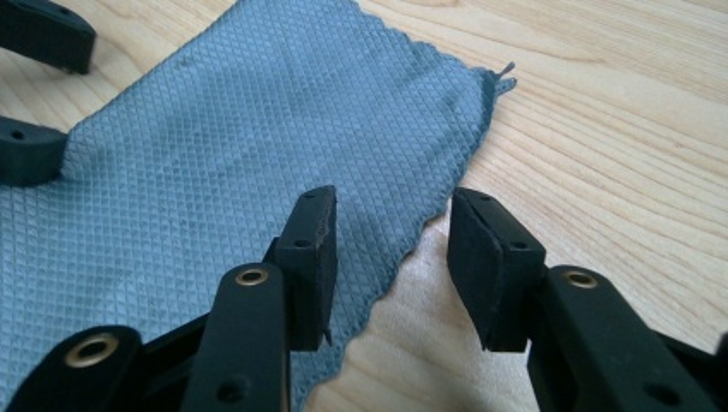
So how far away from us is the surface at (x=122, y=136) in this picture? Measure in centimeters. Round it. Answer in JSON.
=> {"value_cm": 14}
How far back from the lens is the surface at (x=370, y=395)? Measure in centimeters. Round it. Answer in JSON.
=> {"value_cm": 9}
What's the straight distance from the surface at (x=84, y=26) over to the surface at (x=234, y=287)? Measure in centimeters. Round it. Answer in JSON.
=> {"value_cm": 14}
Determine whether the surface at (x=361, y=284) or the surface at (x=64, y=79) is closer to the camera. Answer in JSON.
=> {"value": "surface at (x=361, y=284)"}
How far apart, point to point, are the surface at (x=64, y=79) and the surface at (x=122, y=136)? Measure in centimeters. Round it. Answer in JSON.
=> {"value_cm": 5}
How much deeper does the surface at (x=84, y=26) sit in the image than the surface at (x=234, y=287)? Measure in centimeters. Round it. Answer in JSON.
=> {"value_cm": 8}
